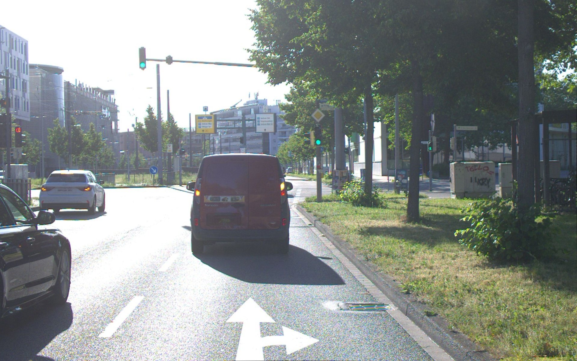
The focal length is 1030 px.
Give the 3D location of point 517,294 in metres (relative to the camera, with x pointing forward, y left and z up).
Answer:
(11.30, -2.54, -1.28)

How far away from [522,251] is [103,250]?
9.10 m

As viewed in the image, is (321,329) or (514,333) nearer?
(514,333)

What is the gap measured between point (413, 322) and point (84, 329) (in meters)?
3.40

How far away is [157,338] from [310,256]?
31.2ft

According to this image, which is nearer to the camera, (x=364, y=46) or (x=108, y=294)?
(x=108, y=294)

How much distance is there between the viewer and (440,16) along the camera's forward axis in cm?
2157

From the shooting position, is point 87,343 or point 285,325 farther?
point 285,325

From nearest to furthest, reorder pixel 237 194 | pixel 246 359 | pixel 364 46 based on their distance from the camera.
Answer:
pixel 246 359 < pixel 237 194 < pixel 364 46

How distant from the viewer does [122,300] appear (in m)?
12.5

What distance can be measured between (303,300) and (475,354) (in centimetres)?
455

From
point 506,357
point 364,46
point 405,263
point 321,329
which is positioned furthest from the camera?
point 364,46

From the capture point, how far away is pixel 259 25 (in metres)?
32.0

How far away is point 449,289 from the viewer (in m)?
12.0

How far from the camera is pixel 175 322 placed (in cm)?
1076

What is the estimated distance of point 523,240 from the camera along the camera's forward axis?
13731mm

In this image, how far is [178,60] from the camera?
40336mm

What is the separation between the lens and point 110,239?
74.3 feet

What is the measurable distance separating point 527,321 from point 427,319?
3.85 feet

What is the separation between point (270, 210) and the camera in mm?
17375

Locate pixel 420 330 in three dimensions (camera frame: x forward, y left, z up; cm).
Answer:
(1043, -136, -154)

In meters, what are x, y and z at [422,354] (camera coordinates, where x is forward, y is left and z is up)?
(9.09, -1.20, -1.55)

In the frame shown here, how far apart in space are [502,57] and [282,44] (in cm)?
1069
